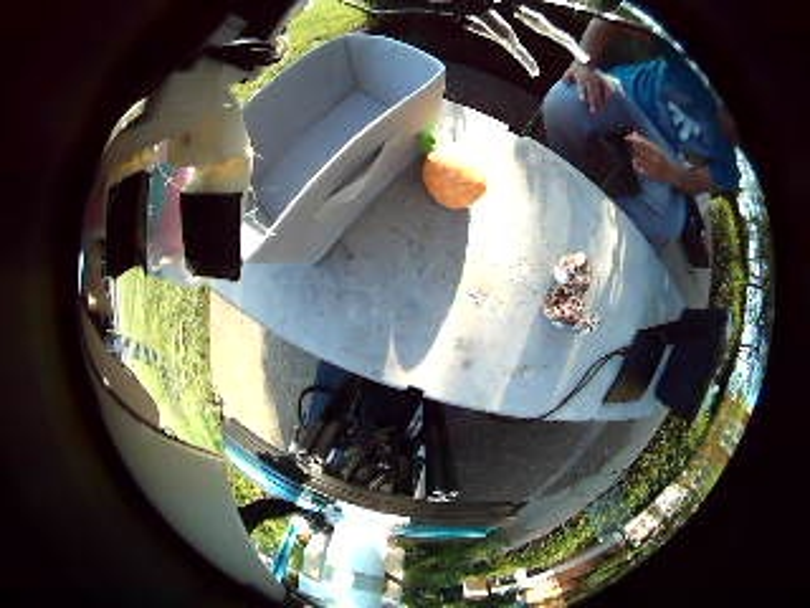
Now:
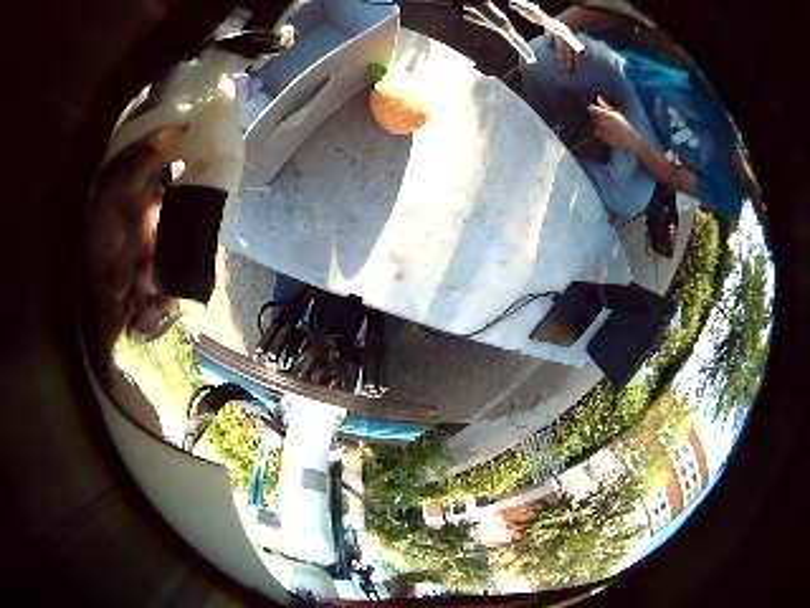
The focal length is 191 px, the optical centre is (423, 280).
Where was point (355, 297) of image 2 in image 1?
[416, 390]
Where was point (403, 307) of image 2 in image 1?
[472, 398]
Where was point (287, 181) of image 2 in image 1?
[337, 263]
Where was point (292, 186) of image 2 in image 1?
[343, 269]
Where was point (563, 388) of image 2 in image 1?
[628, 444]
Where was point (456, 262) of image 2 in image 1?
[528, 340]
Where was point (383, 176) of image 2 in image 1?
[444, 255]
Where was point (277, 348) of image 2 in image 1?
[324, 448]
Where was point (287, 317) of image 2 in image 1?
[334, 412]
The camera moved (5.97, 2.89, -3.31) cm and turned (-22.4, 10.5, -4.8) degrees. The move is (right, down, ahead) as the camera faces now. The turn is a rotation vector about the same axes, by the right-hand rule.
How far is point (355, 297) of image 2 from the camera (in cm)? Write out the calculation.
Match in image 1: (416, 390)
Lens distortion: too large to triangulate
Depth ≈ 43.5 cm
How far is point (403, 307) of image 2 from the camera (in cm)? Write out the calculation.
Match in image 1: (472, 398)
Lens distortion: too large to triangulate
Depth ≈ 46.7 cm
